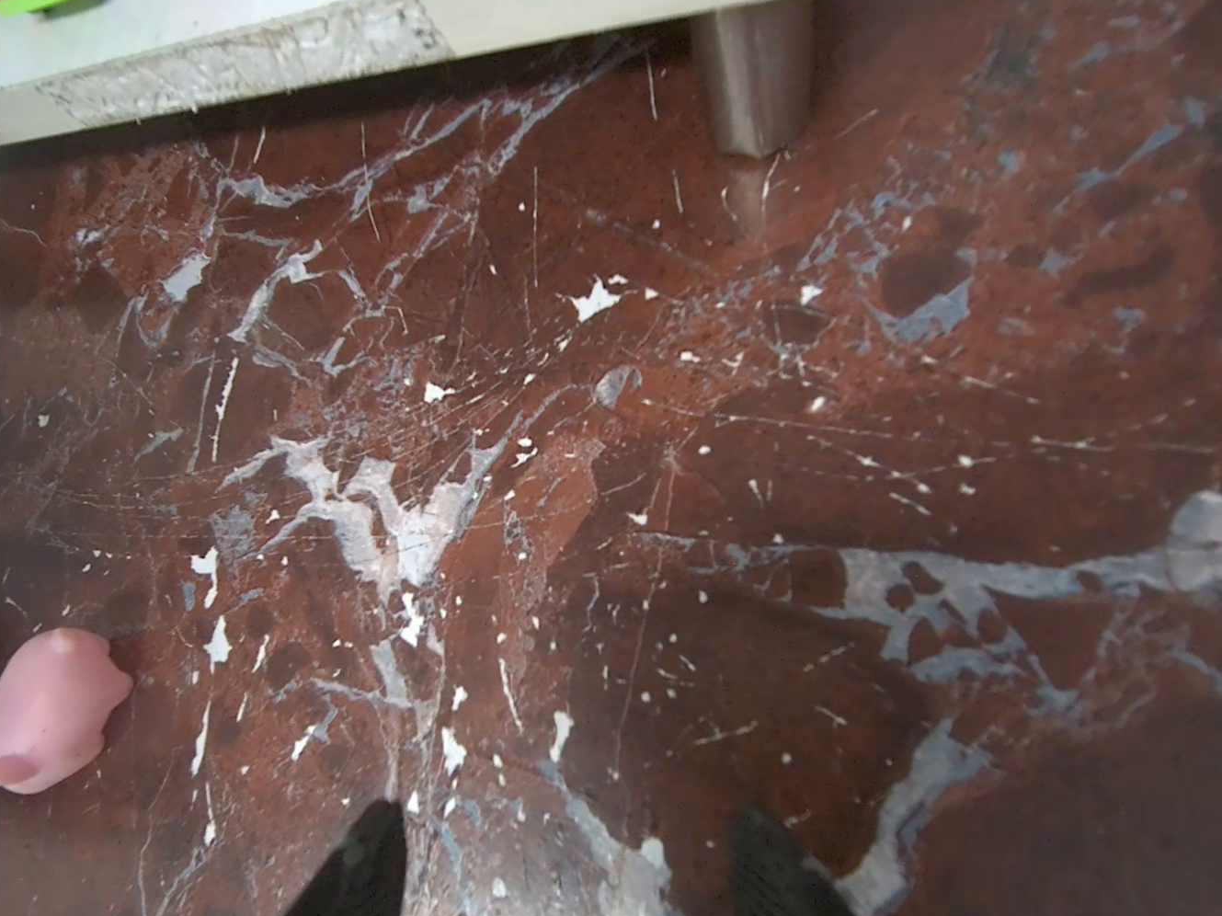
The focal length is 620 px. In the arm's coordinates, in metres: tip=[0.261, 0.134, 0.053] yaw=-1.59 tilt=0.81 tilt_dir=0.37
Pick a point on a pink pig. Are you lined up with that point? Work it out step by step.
Pink pig: pixel (33, 726)
Going straight down, the gripper lands at: (629, 778)
Gap right in the picture ≈ -0.161 m
Gap up in the picture ≈ 0.008 m
Picture right, in the arm's axes = (cos(yaw), sin(yaw)) = (cos(-1.59), sin(-1.59)) = (-0.019, -1.000)
Picture up, in the arm's axes = (-sin(yaw), cos(yaw)) = (1.000, -0.019)
Move = gap right · picture right + gap up · picture up = -0.161 · (-0.019, -1.000) + 0.008 · (1.000, -0.019) = (0.011, 0.161) m
Goal = tip + move = (0.261, 0.134) + (0.011, 0.161) = (0.272, 0.295) m
Distance to move = √(0.011² + 0.161²) = 0.161 m
Lined up (within 0.02 m)? 0.161 ≥ 0.02, so no
